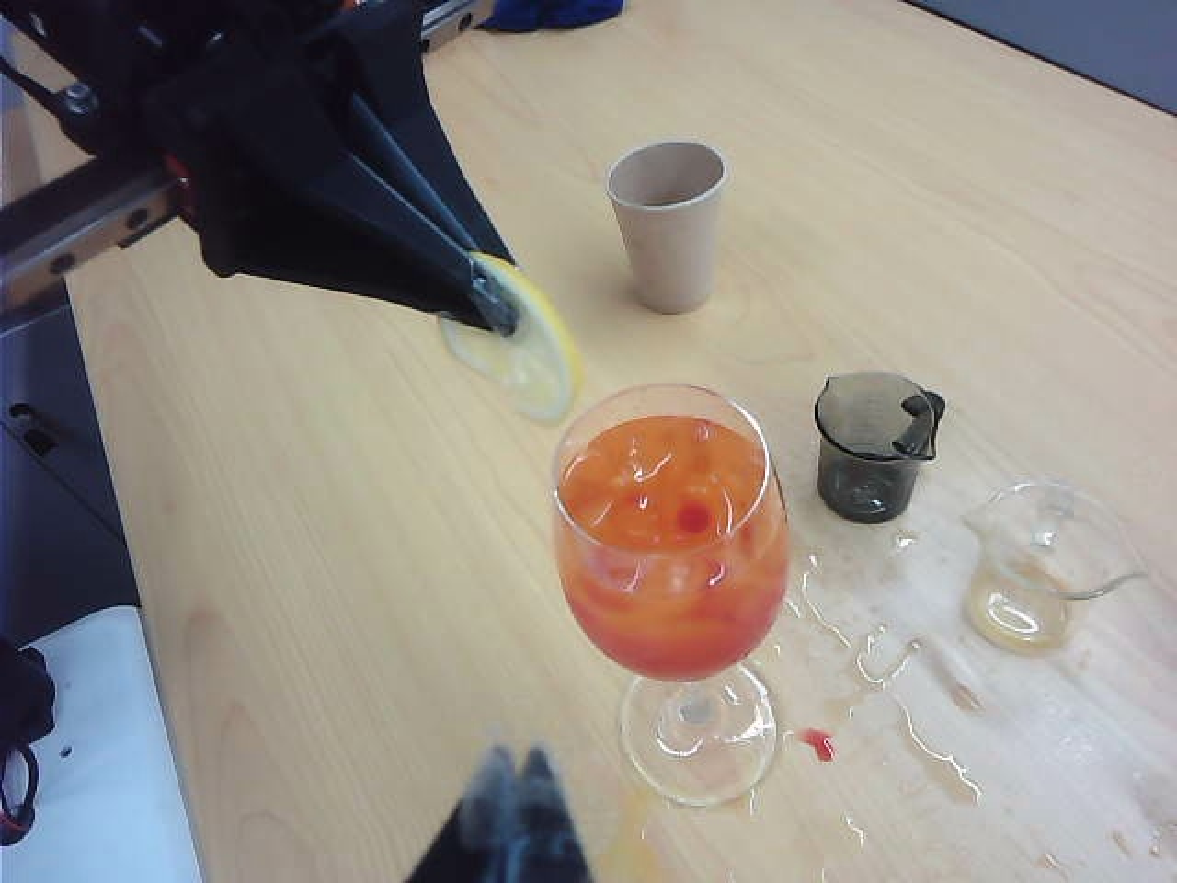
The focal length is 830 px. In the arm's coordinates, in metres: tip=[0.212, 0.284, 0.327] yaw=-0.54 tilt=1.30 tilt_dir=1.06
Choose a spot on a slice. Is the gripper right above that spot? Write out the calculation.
Slice: pixel (528, 355)
Spot straight below the gripper: below the image
Error right in the image ≈ -0.017 m
Error up in the image ≈ 0.128 m
Image right, in the arm's axes = (cos(yaw), sin(yaw)) = (cos(-0.54), sin(-0.54)) = (0.858, -0.514)
Image up, in the arm's axes = (-sin(yaw), cos(yaw)) = (0.514, 0.858)
Move = error right × image right + error up × image up = -0.017 × (0.858, -0.514) + 0.128 × (0.514, 0.858) = (0.051, 0.119) m
Goal = tip + move = (0.212, 0.284) + (0.051, 0.119) = (0.263, 0.403) m
Length of the move = √(0.051² + 0.119²) = 0.129 m
Lined up (within 0.02 m)? 0.129 ≥ 0.02, so no
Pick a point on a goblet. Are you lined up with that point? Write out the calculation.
Goblet: pixel (672, 534)
Spot straight below the gripper: below the image
Error right in the image ≈ 0.017 m
Error up in the image ≈ 0.112 m
Image right, in the arm's axes = (cos(yaw), sin(yaw)) = (cos(-0.54), sin(-0.54)) = (0.858, -0.514)
Image up, in the arm's axes = (-sin(yaw), cos(yaw)) = (0.514, 0.858)
Move = error right × image right + error up × image up = 0.017 × (0.858, -0.514) + 0.112 × (0.514, 0.858) = (0.072, 0.087) m
Goal = tip + move = (0.212, 0.284) + (0.072, 0.087) = (0.284, 0.371) m
Length of the move = √(0.072² + 0.087²) = 0.113 m
Lined up (within 0.02 m)? 0.113 ≥ 0.02, so no
